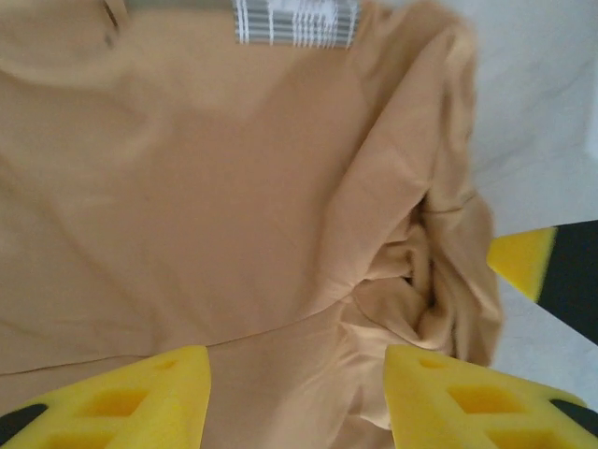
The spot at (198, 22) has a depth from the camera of 7.4 in.
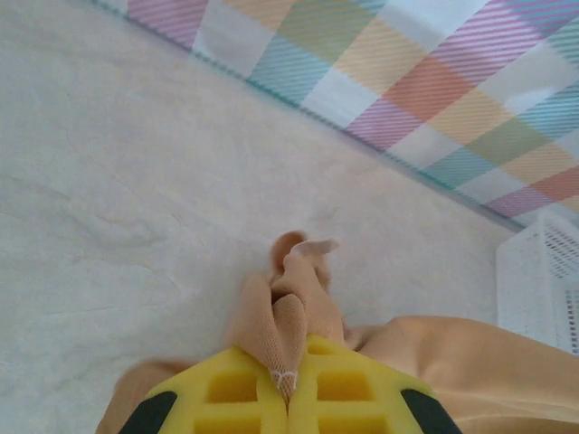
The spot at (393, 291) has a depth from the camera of 19.9 in.
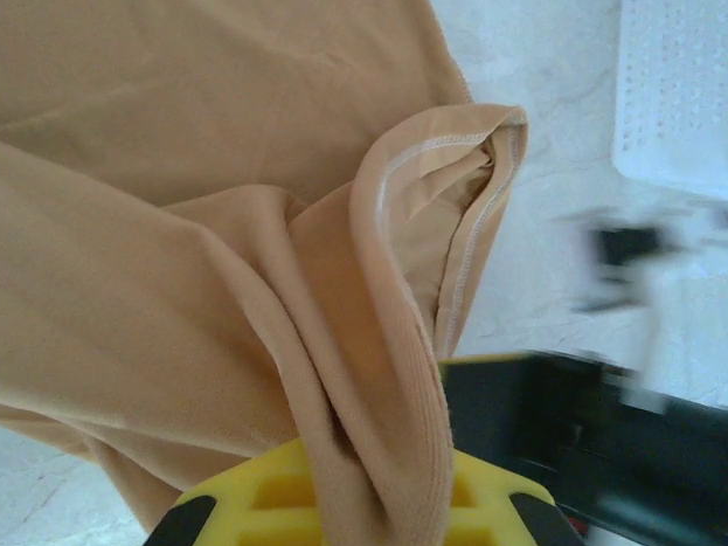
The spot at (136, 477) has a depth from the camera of 8.0 in.
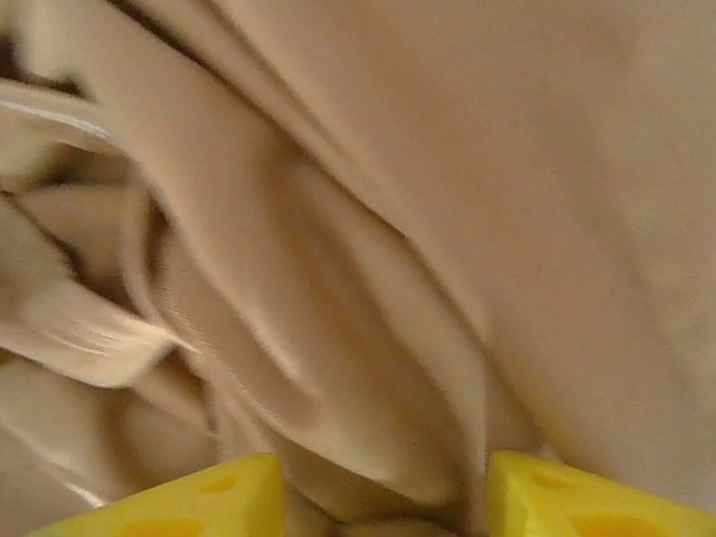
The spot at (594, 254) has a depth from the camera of 3.6 in.
